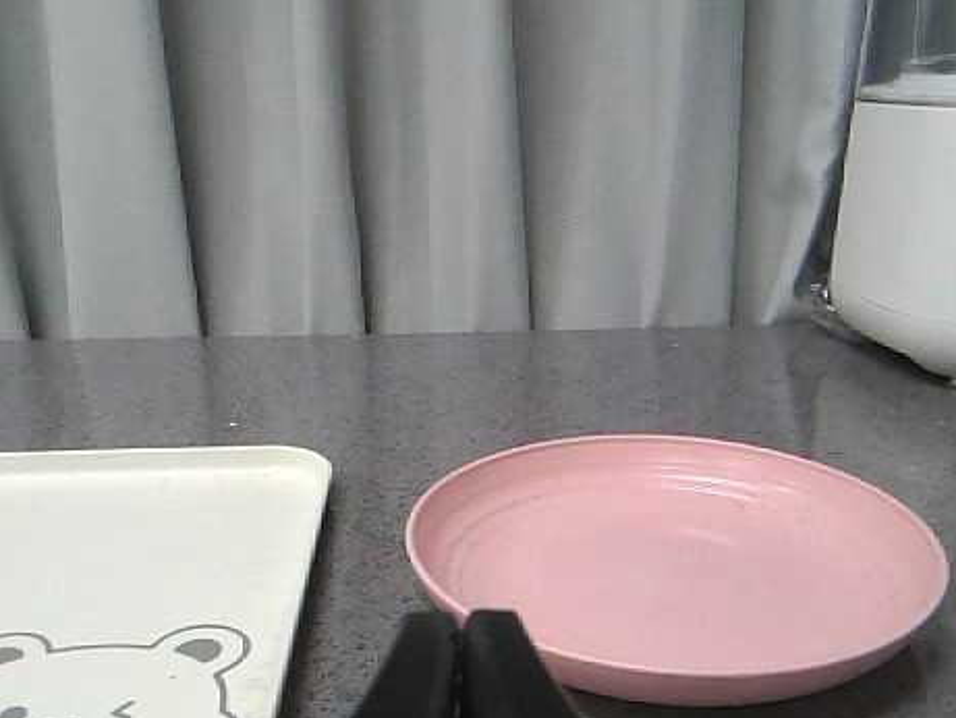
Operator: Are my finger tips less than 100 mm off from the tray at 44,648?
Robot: No.
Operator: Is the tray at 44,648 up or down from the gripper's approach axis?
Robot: Down.
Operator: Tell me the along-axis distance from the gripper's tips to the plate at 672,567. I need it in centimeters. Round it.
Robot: Around 26 cm.
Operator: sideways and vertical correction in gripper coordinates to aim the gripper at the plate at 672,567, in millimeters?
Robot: 87 mm right and 128 mm down.
